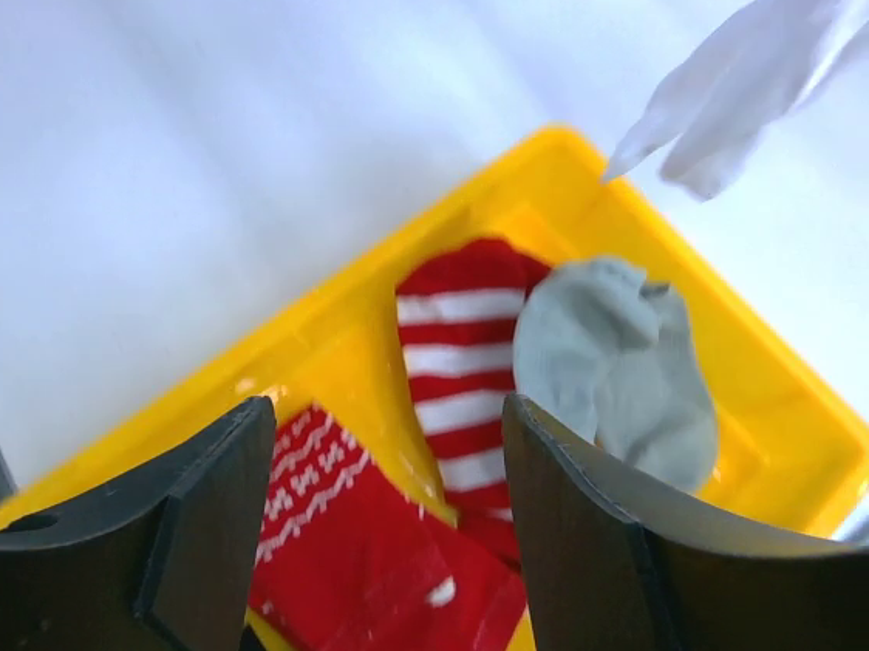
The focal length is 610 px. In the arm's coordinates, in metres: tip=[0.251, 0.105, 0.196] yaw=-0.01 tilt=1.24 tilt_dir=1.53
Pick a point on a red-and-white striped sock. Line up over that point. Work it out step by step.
Red-and-white striped sock: at (461, 300)
Spot straight below the gripper: (362, 486)
Gap right in the image: about 0.053 m
Gap up in the image: about 0.100 m
Image right, in the arm's axes = (cos(yaw), sin(yaw)) = (cos(-0.01), sin(-0.01)) = (1.000, -0.010)
Image up, in the arm's axes = (-sin(yaw), cos(yaw)) = (0.010, 1.000)
Move = gap right * image right + gap up * image up = 0.053 * (1.000, -0.010) + 0.100 * (0.010, 1.000) = (0.054, 0.099) m
New position = tip + move = (0.251, 0.105) + (0.054, 0.099) = (0.305, 0.204) m
Length of the move = sqrt(0.054^2 + 0.099^2) = 0.113 m
Lined up before moving (within 0.02 m)? 0.113 >= 0.02, so no
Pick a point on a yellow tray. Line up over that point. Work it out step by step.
Yellow tray: at (792, 470)
Spot straight below the gripper: (362, 486)
Gap right in the image: about 0.241 m
Gap up in the image: about 0.014 m
Image right, in the arm's axes = (cos(yaw), sin(yaw)) = (cos(-0.01), sin(-0.01)) = (1.000, -0.010)
Image up, in the arm's axes = (-sin(yaw), cos(yaw)) = (0.010, 1.000)
Move = gap right * image right + gap up * image up = 0.241 * (1.000, -0.010) + 0.014 * (0.010, 1.000) = (0.241, 0.012) m
New position = tip + move = (0.251, 0.105) + (0.241, 0.012) = (0.492, 0.117) m
Length of the move = sqrt(0.241^2 + 0.012^2) = 0.241 m
Lined up before moving (within 0.02 m)? 0.241 >= 0.02, so no
